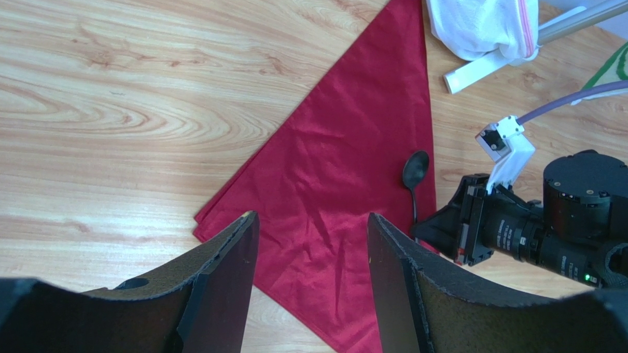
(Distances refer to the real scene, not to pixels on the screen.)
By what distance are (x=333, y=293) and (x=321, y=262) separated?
0.044m

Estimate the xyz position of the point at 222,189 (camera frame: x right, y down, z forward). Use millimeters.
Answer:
(-101, 14, 373)

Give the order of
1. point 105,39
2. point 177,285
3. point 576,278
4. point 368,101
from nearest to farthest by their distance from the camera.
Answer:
1. point 177,285
2. point 576,278
3. point 105,39
4. point 368,101

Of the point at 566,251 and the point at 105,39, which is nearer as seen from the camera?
the point at 566,251

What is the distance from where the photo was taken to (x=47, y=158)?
314mm

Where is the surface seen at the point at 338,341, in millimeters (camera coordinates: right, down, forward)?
(31, 205, 416)

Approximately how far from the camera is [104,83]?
13.22 inches

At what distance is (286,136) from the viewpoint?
1.329 ft

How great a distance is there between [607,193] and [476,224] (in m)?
0.124

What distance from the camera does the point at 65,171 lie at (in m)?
0.319

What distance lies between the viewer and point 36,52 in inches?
12.42

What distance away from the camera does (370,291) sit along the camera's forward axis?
438 mm

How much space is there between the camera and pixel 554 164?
0.282 m

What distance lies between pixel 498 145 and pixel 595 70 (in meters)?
0.505

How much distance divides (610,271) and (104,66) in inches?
19.50

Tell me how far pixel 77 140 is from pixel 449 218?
1.345 ft

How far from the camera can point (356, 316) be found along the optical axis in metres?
0.427

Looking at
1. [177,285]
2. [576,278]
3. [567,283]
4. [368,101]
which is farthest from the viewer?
[567,283]

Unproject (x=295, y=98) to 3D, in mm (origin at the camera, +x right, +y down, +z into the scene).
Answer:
(-23, -95, 413)

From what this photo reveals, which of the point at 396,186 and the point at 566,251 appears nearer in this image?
the point at 566,251

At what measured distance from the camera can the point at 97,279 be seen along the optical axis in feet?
1.062

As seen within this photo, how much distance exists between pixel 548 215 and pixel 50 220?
45.2 centimetres

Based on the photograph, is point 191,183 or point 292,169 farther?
point 292,169
